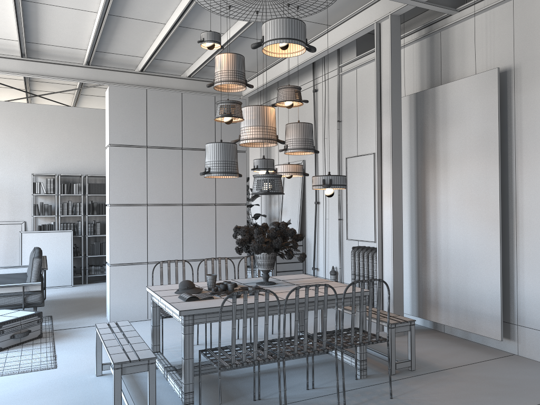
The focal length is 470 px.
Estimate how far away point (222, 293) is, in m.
4.202
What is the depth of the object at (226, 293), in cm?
409.4
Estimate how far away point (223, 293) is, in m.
4.107
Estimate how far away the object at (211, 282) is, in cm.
434.7
